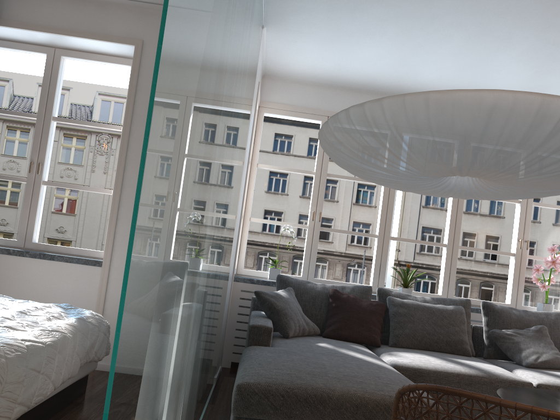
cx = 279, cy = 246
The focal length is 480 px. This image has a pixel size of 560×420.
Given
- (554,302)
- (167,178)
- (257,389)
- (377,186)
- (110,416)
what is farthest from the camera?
(377,186)

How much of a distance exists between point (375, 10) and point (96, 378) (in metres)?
3.22

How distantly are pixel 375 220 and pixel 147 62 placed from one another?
5559 cm

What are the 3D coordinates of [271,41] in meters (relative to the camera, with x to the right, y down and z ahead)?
(-0.07, -1.70, 4.01)

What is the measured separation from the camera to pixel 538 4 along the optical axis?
120 inches

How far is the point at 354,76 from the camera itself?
14.8ft

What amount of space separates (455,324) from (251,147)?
95.2 inches

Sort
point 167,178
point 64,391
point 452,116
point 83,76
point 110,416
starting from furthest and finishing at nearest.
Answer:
point 83,76
point 64,391
point 452,116
point 167,178
point 110,416

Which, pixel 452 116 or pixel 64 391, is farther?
pixel 64 391

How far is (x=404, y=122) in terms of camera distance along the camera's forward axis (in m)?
1.88

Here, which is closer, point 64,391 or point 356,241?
point 64,391

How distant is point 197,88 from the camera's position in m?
1.27

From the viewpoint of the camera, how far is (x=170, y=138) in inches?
40.3

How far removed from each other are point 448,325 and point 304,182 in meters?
58.0

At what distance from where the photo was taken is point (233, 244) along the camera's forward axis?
12.1 feet

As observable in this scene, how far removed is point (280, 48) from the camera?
4114 mm

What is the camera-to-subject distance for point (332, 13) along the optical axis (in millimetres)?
3469

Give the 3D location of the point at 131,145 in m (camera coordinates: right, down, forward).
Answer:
(-1.14, -0.77, 3.71)

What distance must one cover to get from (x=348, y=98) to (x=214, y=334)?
2.90m

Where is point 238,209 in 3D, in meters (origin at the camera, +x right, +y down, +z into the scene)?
(-0.32, -0.29, 3.77)

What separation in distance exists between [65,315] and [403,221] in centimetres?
5408

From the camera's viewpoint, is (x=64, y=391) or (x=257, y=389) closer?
(x=257, y=389)

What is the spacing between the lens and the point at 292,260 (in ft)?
199
